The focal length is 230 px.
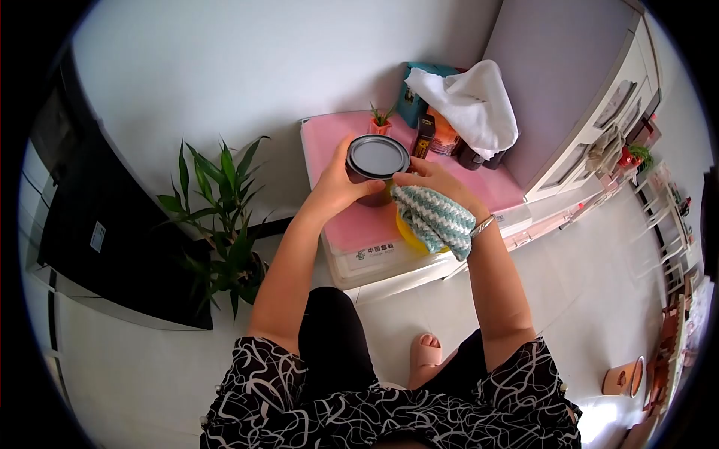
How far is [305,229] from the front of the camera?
0.288m

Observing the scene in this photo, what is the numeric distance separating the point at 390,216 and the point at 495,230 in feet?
0.552

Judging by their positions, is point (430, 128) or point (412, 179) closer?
point (412, 179)

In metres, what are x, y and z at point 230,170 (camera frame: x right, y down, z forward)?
(-0.257, -0.100, 0.357)

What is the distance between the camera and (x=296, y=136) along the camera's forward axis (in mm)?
488

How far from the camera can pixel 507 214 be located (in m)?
0.409

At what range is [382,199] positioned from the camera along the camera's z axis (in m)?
0.373

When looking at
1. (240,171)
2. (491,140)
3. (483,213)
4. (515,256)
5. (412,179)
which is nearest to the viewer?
(483,213)

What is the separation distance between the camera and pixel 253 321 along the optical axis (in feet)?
0.883

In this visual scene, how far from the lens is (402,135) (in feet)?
1.623

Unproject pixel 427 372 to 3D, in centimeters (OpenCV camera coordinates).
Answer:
(18.2, 46.2, 60.1)

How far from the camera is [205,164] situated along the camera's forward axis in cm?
34.3

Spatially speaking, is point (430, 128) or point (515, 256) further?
point (515, 256)

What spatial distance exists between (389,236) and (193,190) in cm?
37.5

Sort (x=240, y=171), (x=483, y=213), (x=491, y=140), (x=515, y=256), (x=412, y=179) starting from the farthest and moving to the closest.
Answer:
(x=515, y=256)
(x=240, y=171)
(x=491, y=140)
(x=412, y=179)
(x=483, y=213)

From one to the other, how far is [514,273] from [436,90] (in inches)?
13.58

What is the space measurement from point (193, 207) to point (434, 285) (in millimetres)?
794

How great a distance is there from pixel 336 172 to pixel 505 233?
0.344 meters

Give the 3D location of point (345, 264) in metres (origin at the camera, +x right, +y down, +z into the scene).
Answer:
(-0.035, 0.057, 0.327)

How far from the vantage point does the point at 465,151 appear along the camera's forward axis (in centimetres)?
44.1

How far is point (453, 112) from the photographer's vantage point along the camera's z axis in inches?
13.98

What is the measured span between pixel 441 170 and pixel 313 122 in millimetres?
339

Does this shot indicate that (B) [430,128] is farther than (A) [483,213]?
Yes
